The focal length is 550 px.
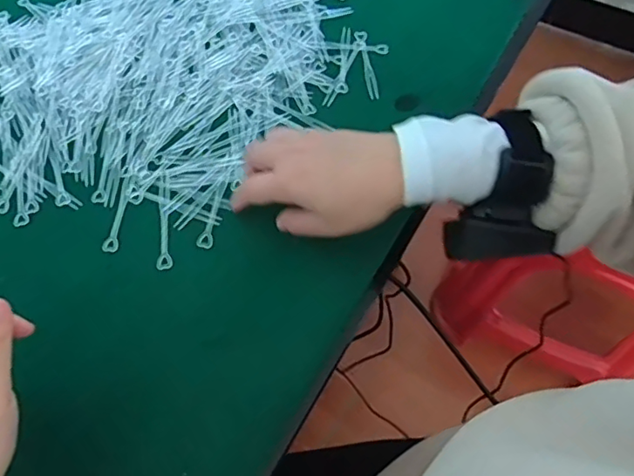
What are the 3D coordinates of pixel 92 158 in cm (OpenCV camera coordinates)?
(-19.5, -7.0, 46.1)

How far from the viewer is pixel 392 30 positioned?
52.5 centimetres

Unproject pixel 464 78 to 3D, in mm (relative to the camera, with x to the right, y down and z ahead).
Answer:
(131, -145, 502)

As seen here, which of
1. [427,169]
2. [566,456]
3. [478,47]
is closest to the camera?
[566,456]

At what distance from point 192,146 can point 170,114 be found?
0.041 m

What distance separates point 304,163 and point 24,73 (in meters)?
0.309

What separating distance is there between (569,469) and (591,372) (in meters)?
0.853

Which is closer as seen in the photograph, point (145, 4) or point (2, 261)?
point (2, 261)

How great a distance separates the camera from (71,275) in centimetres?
41.3

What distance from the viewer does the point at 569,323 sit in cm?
117.9

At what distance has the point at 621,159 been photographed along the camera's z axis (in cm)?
34.0

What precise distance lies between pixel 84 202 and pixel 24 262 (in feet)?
0.215

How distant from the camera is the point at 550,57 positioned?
5.178 ft

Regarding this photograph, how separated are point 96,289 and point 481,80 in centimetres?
37.5

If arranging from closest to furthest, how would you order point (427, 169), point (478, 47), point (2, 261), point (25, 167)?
1. point (427, 169)
2. point (2, 261)
3. point (25, 167)
4. point (478, 47)

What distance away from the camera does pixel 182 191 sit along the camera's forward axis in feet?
1.466

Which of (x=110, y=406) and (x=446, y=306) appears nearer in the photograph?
(x=110, y=406)

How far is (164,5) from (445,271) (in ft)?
2.278

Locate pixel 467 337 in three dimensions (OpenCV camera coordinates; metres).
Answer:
(0.270, 0.177, 1.049)

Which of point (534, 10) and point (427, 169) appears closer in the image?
point (427, 169)

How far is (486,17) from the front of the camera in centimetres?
54.2

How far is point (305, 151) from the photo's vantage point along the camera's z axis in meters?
0.387

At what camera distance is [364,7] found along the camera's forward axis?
54.5 cm
